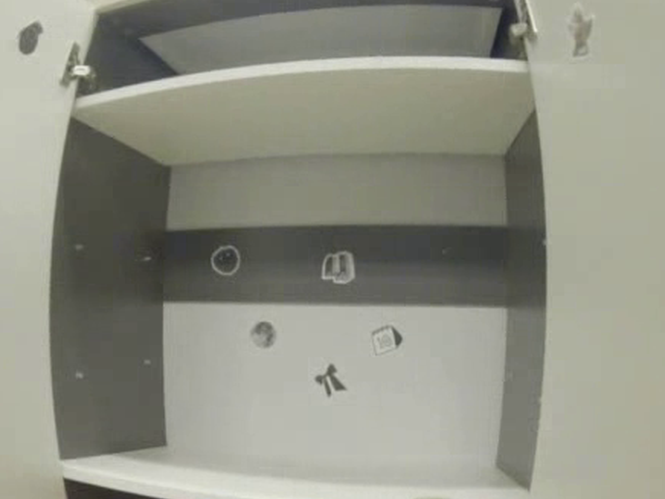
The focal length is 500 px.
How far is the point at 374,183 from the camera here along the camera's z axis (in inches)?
26.71

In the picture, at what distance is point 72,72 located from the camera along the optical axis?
0.46 metres

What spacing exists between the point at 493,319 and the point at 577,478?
392mm

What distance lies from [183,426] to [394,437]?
1.072ft

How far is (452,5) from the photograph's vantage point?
51.0 centimetres

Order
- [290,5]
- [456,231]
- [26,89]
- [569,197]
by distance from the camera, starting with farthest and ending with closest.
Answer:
[456,231] > [290,5] > [26,89] > [569,197]

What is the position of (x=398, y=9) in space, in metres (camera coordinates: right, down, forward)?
(0.078, -0.340, 0.534)

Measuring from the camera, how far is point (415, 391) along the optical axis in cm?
64.2

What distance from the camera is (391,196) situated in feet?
2.21

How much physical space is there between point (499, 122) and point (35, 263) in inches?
20.71

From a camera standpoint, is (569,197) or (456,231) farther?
(456,231)

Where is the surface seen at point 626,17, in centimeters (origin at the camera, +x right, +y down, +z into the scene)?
(14.2, -14.1, 18.7)

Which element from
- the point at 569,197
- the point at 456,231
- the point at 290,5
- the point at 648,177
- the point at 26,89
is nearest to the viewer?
the point at 648,177

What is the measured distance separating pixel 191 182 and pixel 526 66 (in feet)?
1.69

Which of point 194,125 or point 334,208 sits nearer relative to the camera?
point 194,125

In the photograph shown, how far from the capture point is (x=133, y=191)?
0.63 meters

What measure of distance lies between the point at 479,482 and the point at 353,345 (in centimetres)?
27.5

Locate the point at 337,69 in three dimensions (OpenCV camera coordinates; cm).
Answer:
(0.5, -18.8, 42.0)

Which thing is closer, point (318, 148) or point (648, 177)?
point (648, 177)

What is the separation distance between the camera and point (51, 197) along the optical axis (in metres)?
0.45

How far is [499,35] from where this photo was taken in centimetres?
54.3

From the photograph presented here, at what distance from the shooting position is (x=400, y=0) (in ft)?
1.68

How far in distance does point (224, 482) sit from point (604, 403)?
16.07 inches
